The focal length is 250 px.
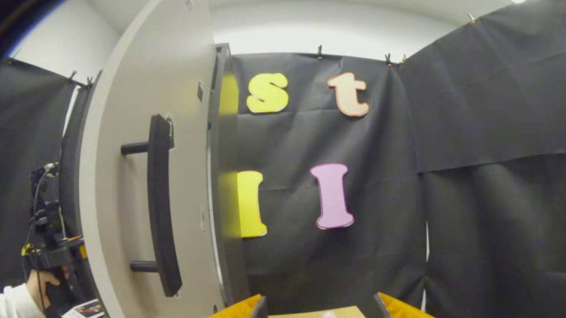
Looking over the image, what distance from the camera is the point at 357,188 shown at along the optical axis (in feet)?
3.191

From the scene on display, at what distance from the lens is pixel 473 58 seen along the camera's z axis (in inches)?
24.42

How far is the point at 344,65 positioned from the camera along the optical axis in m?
1.155

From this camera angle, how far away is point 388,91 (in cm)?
107.9

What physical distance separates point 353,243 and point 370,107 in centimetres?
71.1

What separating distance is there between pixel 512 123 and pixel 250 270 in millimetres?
1137

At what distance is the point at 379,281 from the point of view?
85.3 centimetres

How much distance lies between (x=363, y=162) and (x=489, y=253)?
662 mm

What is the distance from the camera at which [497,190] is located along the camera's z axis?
543 millimetres

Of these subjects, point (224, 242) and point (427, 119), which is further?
point (427, 119)

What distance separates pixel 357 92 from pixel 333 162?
426 mm

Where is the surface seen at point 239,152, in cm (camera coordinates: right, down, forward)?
(-18.5, -3.7, 102.5)

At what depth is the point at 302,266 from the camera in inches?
34.66

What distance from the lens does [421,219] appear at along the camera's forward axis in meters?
0.884

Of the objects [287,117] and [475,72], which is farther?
[287,117]

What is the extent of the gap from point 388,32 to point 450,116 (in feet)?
2.669

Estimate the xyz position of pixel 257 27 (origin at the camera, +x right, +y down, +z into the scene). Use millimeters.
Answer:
(-185, -930, 1276)

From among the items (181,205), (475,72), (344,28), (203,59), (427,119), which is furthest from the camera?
(344,28)

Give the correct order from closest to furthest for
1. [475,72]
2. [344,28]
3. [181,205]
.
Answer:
[181,205]
[475,72]
[344,28]

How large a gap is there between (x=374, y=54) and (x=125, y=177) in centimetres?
136.4

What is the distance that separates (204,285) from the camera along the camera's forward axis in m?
0.314

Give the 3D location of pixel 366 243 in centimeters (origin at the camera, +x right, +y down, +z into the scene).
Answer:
(34.8, 39.6, 90.9)

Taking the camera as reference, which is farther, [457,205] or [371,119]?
[371,119]
